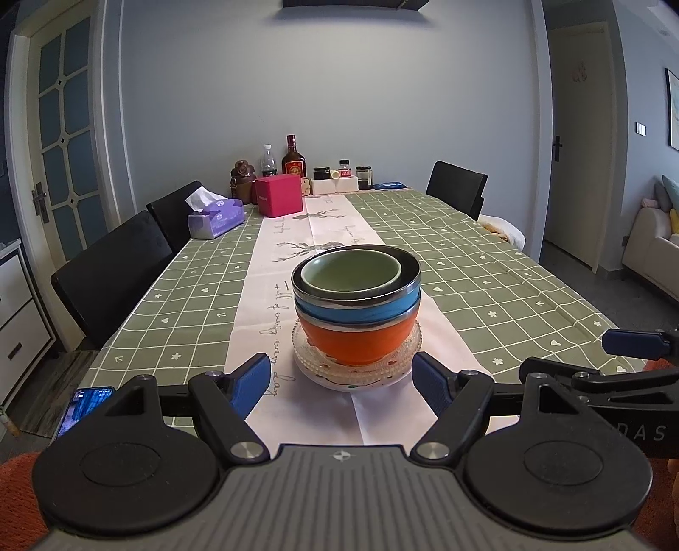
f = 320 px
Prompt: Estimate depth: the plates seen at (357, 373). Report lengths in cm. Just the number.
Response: 30.9

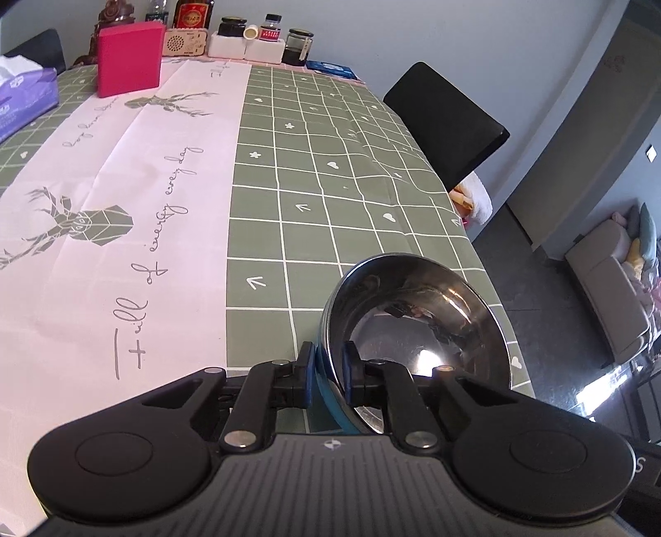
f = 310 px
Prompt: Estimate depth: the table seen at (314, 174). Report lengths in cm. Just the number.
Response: 35.2

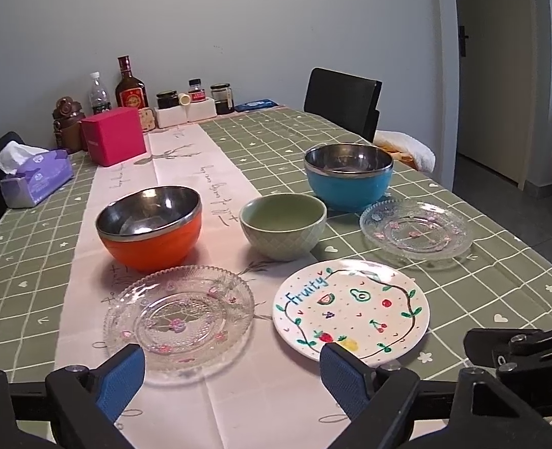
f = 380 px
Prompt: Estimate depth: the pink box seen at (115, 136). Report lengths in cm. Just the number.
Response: 82.7

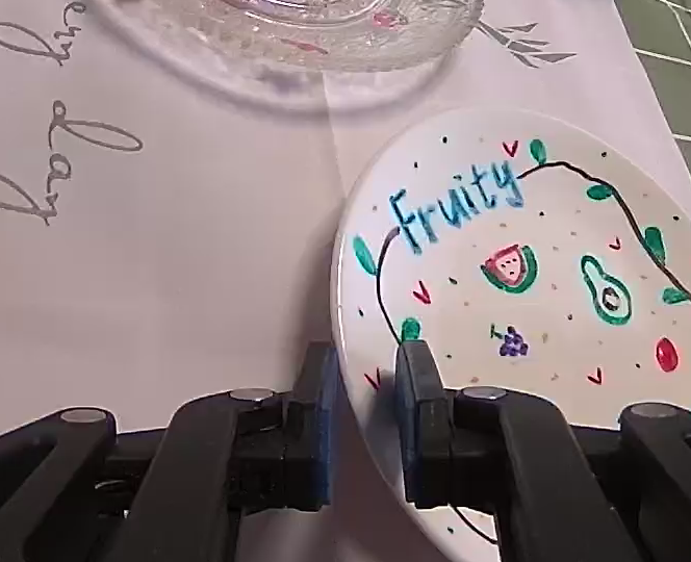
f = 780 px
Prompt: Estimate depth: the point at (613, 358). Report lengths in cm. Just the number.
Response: 20.9

